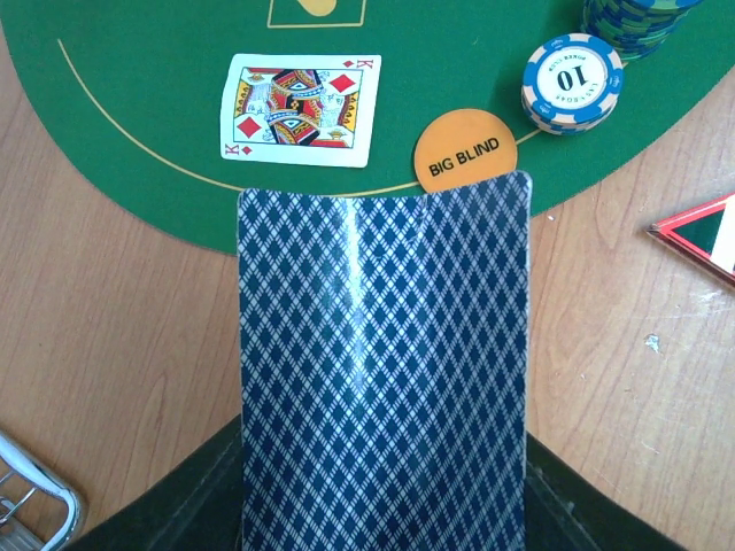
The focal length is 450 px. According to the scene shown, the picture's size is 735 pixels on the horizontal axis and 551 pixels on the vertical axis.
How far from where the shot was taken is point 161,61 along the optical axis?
0.869ft

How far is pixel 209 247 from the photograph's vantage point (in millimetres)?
248

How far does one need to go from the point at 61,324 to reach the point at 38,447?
2.90 inches

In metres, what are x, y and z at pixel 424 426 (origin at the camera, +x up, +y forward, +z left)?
(-0.027, 0.081, -0.011)

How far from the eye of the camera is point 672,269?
0.198 meters

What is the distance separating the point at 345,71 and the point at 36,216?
21.2 centimetres

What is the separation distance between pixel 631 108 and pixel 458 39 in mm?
89

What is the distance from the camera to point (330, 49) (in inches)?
9.49

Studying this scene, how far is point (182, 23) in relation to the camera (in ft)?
0.866

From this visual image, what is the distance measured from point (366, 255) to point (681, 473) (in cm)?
19.5

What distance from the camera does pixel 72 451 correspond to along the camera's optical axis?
0.258 m

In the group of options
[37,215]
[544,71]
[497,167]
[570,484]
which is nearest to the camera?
[570,484]

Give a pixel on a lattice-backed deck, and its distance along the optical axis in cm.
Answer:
[385,379], 8.1 cm

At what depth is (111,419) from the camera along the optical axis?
0.255m

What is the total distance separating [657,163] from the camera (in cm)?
20.3

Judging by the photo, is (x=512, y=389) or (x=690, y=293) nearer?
(x=512, y=389)

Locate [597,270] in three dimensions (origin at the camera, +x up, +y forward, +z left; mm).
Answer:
(3, 205, -107)
